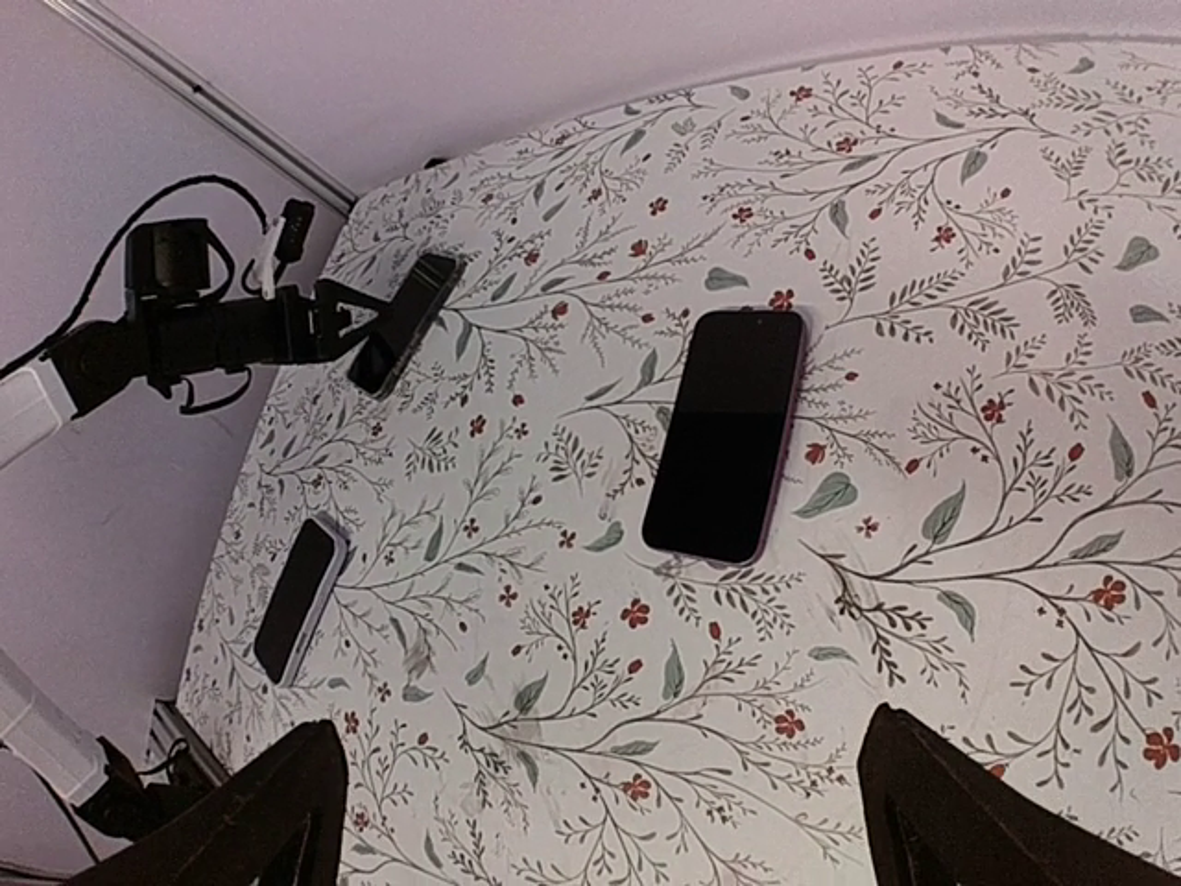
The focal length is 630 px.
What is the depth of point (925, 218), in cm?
32.2
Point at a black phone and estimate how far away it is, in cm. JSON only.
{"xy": [379, 364], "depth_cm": 55.1}
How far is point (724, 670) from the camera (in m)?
0.296
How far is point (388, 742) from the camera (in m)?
0.396
